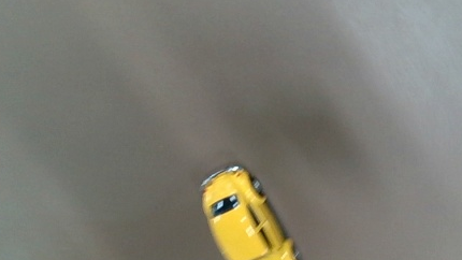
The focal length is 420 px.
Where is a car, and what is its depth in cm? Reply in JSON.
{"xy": [250, 237], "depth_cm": 31.8}
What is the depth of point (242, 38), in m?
0.319
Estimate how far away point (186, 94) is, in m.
0.338
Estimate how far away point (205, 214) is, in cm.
36.2
